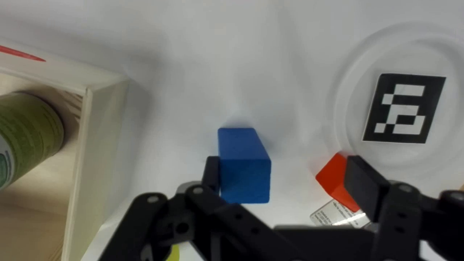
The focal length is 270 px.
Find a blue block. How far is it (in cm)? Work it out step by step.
Location: (245, 160)
Edge pixels: (219, 165), (270, 165)
Span in the image = 270 − 219 = 51 px
Physical span ≈ 2.9 cm
Depth = focal length × physical span / span in the image = 270 × 2.9 / 51 = 15.4 cm
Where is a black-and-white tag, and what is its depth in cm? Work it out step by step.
Location: (408, 92)
Edge pixels: (395, 142), (412, 74)
Span in the image = √((412 − 395)² + (142 − 74)²) = 70 px
Physical span ≈ 5.5 cm
Depth = focal length × physical span / span in the image = 270 × 5.5 / 70 = 21.2 cm
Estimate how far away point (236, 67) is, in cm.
19.6
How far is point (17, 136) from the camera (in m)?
0.153
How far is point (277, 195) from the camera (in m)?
0.232
